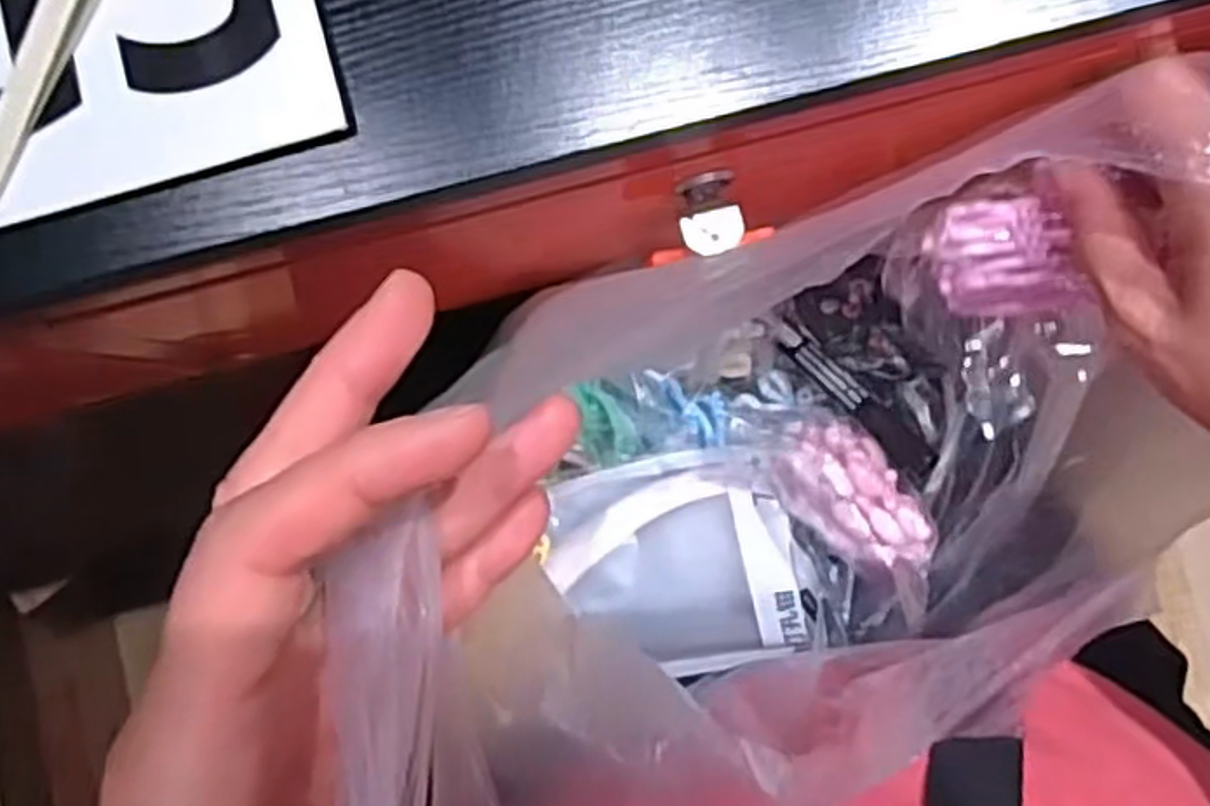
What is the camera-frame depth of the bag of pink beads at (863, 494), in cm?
43.1
